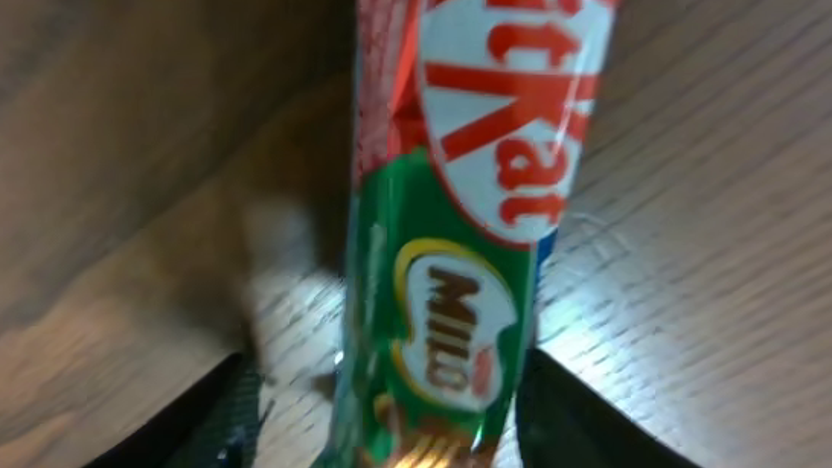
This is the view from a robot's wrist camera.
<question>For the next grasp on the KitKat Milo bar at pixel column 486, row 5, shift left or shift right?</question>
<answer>right</answer>
